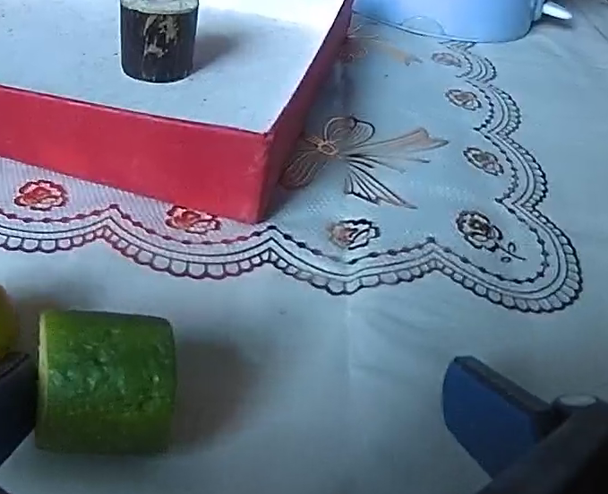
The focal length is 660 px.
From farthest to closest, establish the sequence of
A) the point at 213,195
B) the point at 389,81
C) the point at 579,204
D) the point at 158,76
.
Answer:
the point at 389,81, the point at 158,76, the point at 579,204, the point at 213,195

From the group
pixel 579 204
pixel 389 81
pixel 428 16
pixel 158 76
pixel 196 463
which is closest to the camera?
pixel 196 463

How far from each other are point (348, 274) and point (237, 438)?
0.227ft

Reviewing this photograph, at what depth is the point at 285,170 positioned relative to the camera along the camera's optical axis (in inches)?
9.62

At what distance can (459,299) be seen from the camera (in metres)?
0.201

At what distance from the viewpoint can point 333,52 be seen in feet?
0.988

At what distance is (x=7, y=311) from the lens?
146 millimetres

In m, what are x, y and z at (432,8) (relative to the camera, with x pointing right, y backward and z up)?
(0.080, -0.382, 0.142)

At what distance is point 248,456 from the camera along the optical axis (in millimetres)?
149

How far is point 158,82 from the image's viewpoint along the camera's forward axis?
0.917 feet

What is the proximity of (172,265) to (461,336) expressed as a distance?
0.288 ft

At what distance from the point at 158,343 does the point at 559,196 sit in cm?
18.6

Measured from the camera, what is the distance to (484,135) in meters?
0.288

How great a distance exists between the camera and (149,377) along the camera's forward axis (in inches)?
5.13

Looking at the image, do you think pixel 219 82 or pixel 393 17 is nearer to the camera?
pixel 219 82

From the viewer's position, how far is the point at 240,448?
0.151 m

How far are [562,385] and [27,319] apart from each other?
15.1 centimetres

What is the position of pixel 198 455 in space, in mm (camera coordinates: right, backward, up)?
(-24, -147, -48)

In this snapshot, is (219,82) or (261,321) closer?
(261,321)

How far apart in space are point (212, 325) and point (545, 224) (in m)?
0.134

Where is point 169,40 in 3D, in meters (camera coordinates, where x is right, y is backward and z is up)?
(-0.056, -0.268, 0.087)

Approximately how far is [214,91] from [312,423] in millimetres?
168
